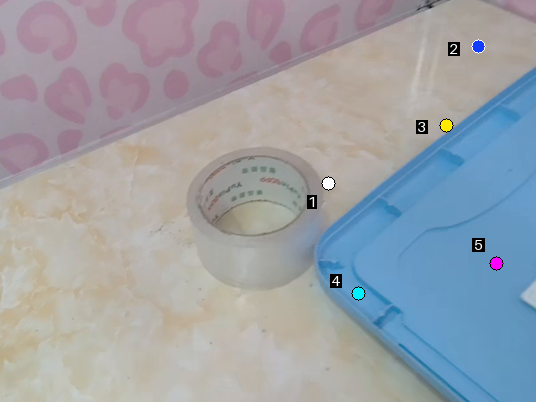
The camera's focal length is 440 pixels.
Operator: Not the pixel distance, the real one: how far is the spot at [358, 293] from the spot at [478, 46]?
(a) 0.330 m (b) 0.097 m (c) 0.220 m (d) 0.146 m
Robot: a
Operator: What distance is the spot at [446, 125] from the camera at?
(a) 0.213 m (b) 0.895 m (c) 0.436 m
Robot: c
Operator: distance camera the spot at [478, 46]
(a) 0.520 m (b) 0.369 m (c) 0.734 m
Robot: a
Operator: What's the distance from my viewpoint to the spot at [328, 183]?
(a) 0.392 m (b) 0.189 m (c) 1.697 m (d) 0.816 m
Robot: a
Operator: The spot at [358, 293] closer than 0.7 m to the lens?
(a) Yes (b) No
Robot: a
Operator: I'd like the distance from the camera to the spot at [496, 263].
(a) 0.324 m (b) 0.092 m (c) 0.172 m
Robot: a
